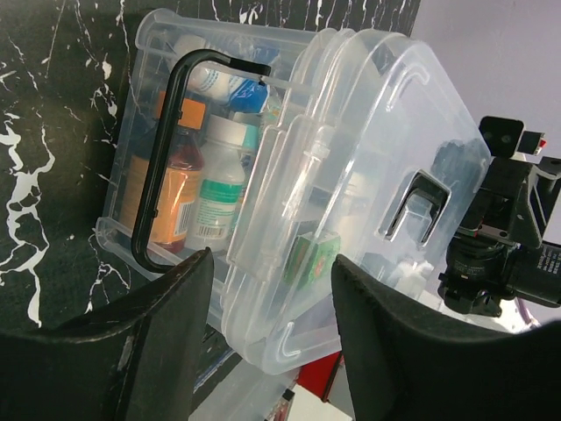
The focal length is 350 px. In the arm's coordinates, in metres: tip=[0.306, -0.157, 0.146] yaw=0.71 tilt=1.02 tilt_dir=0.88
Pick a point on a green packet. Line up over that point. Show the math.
Green packet: pixel (328, 246)
Where the gripper would land: (263, 253)
Gap right in the image: about 0.027 m
Gap up in the image: about -0.009 m, after correcting for the viewing angle (in raw pixels, the point is above the landing spot)
Image right, in the arm's axes = (cos(yaw), sin(yaw)) = (cos(0.71), sin(0.71)) = (0.758, 0.652)
Image up, in the arm's axes = (-sin(yaw), cos(yaw)) = (-0.652, 0.758)
Move = gap right * image right + gap up * image up = 0.027 * (0.758, 0.652) + (-0.009) * (-0.652, 0.758) = (0.026, 0.011) m
Target = tip + move = (0.306, -0.157) + (0.026, 0.011) = (0.332, -0.146) m
Length of the move = sqrt(0.026^2 + 0.011^2) = 0.028 m
Lined up before moving (within 0.02 m)? 0.028 >= 0.02, so no
